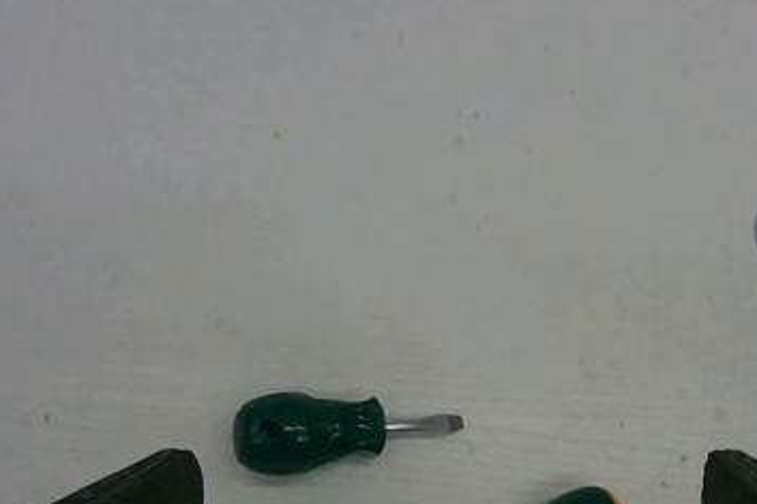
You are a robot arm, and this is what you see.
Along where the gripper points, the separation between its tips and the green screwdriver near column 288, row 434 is 106 mm.
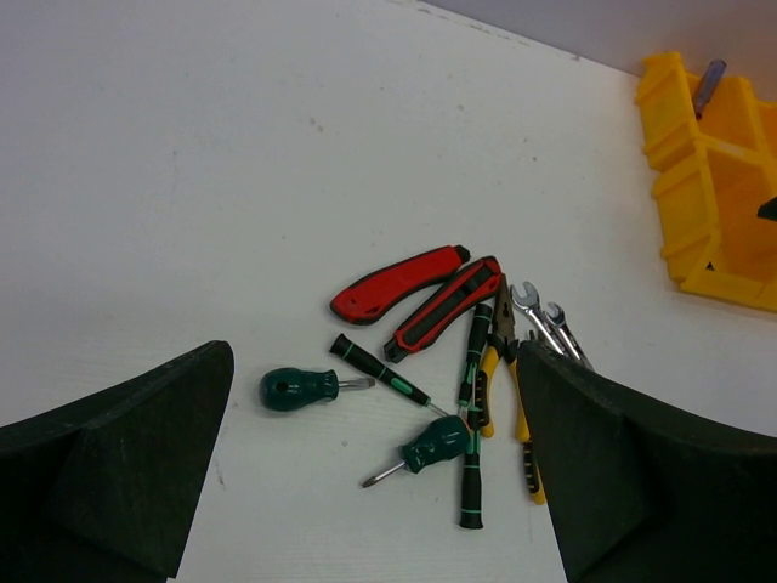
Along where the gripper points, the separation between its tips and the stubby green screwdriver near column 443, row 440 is 70 mm.
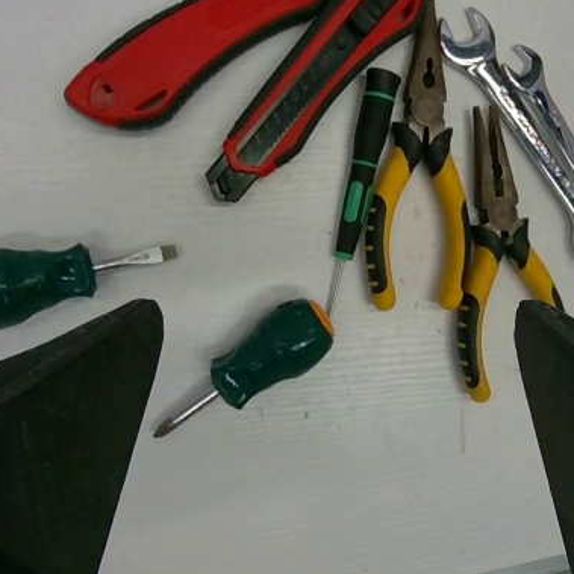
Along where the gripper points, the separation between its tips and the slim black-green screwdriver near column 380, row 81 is 172 mm.
